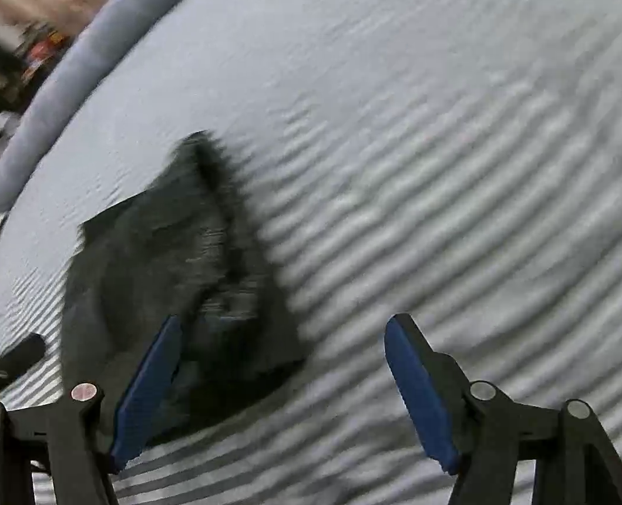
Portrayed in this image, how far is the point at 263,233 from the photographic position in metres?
0.24

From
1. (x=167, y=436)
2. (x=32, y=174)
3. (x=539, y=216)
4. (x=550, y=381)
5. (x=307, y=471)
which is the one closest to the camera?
(x=550, y=381)

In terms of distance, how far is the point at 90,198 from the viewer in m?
0.45

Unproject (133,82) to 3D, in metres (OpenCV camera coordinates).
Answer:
(-0.354, -0.340, 0.607)

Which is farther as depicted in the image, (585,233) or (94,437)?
(585,233)

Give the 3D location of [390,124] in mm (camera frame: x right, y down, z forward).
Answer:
(51, -80, 215)

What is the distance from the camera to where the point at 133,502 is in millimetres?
219

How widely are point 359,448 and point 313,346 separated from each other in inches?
2.42

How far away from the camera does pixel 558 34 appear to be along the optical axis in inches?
6.62

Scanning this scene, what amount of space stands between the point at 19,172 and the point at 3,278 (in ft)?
1.69

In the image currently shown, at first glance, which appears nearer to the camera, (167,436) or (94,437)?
(94,437)

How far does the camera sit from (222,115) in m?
0.33

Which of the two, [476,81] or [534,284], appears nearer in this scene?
[534,284]

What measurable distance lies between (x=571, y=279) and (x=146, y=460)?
0.30m

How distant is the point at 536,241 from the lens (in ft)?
0.49

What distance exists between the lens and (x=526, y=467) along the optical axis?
122mm

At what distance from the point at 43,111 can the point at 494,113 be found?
3.939 feet

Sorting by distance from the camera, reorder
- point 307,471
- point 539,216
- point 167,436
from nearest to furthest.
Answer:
point 539,216 → point 307,471 → point 167,436

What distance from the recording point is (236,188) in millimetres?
268

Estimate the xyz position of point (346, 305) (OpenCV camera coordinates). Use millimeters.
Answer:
(19, 28, 190)

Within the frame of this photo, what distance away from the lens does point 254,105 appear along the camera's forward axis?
30.5 cm

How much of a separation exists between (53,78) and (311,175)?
43.93 inches

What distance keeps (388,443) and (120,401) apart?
0.14m
